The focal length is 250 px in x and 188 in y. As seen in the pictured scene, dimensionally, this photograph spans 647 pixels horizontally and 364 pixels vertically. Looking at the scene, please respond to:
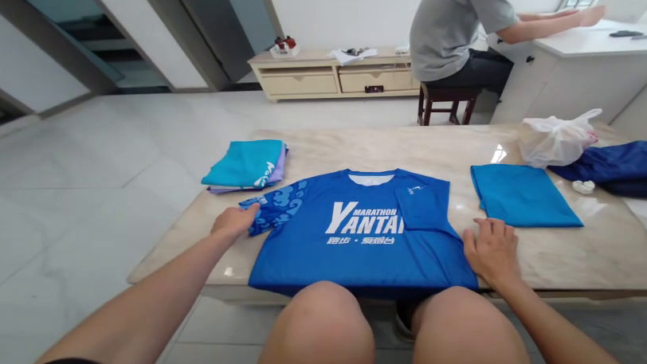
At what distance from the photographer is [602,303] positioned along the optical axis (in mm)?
497

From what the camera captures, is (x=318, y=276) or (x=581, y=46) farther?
(x=581, y=46)

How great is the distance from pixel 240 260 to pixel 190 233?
176 mm

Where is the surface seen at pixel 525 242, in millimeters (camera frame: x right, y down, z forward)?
(431, 174, 464)

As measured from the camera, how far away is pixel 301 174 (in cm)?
77.0

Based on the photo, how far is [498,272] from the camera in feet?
1.26

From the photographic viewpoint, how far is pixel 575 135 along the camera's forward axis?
0.50m

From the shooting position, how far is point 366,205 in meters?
0.63

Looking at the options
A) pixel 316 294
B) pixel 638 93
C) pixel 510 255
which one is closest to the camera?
pixel 316 294

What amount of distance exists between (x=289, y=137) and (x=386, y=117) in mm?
1085

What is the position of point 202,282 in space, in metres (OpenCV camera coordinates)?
(-0.164, 0.186, 0.409)

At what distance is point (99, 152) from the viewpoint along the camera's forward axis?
1914 mm

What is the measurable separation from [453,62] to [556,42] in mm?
372

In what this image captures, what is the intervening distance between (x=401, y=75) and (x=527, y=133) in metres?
1.51

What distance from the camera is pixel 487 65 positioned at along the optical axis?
3.140 feet

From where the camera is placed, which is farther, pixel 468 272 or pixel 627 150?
pixel 627 150

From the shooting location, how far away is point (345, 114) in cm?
194.2

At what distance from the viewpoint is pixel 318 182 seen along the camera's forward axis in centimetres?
72.9

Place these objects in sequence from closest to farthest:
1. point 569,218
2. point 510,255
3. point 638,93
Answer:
1. point 510,255
2. point 569,218
3. point 638,93

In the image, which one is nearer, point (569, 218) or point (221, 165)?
point (569, 218)

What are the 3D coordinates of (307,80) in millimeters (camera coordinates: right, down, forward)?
(-114, -1085, 1993)

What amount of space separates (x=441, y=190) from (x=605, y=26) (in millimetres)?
1602

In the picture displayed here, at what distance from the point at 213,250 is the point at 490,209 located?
568mm
